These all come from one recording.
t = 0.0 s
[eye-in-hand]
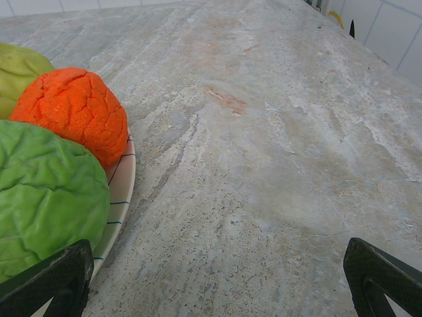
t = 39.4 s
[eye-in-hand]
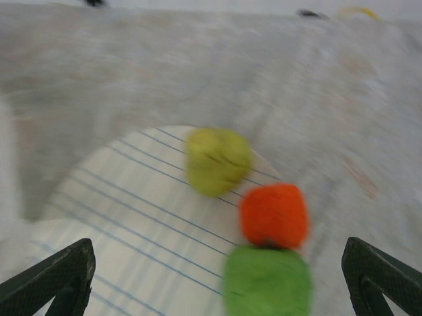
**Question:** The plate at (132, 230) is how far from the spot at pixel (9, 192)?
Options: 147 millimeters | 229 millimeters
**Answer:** 147 millimeters

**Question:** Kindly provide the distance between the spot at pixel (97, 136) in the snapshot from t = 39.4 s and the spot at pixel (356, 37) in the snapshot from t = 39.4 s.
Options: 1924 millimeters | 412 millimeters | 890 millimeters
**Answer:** 412 millimeters

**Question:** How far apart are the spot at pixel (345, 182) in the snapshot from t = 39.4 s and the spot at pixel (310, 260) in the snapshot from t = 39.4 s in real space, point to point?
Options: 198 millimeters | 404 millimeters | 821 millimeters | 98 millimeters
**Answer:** 98 millimeters

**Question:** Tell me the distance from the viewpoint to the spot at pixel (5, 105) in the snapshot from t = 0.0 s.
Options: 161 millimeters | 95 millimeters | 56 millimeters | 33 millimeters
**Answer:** 161 millimeters

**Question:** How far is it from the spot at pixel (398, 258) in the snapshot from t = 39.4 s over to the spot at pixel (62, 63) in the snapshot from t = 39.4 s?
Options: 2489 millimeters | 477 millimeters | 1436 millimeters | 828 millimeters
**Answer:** 477 millimeters

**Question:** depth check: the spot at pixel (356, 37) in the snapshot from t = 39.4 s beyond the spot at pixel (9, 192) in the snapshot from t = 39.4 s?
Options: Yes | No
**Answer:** Yes

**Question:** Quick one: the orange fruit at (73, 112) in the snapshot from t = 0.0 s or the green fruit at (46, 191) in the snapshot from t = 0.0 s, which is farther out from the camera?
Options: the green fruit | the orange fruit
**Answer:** the orange fruit

